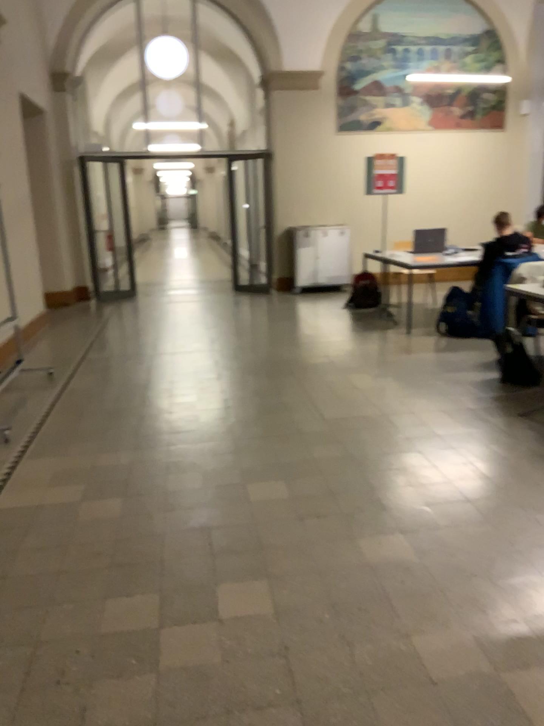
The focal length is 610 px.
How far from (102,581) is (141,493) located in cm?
70

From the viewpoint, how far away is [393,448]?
11.2ft

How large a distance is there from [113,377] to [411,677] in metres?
3.58

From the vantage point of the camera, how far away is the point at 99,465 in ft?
10.8

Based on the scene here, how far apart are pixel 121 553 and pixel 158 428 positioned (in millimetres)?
1385

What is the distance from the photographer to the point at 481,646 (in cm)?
190

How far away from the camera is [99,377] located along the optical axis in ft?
16.0

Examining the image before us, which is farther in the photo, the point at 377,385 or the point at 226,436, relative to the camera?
the point at 377,385

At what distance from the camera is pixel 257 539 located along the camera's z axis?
8.30 ft

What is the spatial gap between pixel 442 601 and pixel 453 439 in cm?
151

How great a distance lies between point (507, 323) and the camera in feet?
15.4

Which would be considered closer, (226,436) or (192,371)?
(226,436)

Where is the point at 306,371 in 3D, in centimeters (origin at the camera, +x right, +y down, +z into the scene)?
(28, 13, 491)

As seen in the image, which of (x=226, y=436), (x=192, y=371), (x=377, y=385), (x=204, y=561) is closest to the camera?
(x=204, y=561)

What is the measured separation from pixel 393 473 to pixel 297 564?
94 centimetres

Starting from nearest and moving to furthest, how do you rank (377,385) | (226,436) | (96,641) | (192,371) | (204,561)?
1. (96,641)
2. (204,561)
3. (226,436)
4. (377,385)
5. (192,371)

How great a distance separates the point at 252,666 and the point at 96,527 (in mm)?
1091

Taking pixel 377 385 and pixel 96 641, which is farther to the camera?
pixel 377 385

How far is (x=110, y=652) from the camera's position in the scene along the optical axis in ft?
6.28

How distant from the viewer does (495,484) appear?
9.66 feet

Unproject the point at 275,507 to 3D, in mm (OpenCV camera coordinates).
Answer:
(18, 699, 2783)

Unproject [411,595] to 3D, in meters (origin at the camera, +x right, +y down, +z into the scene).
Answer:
(0.50, 0.85, 2.15)

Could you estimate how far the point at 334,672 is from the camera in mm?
1813
